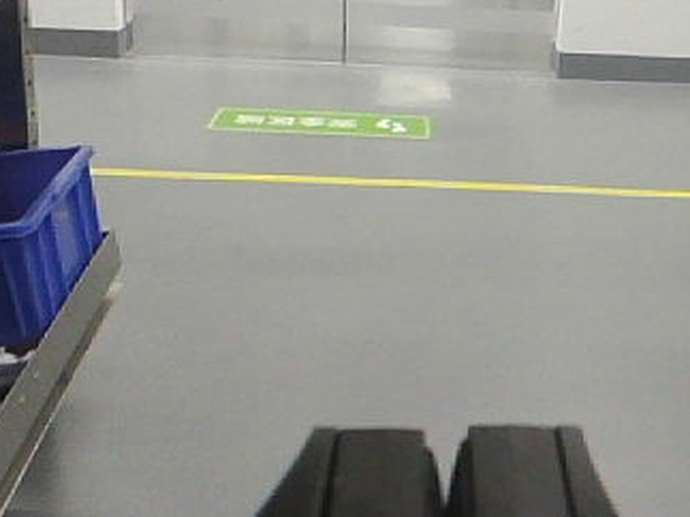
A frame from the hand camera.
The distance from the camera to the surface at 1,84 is 1.60m.
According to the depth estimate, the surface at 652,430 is 1.85m from the camera.
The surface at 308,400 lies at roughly 1.92m from the camera.
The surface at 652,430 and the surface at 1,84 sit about 1.23m from each other.
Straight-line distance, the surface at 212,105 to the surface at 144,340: 1.77m.
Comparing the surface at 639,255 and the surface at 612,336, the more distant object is the surface at 639,255.
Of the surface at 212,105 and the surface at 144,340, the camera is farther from the surface at 212,105.
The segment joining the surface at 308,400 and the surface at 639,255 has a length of 1.05m.
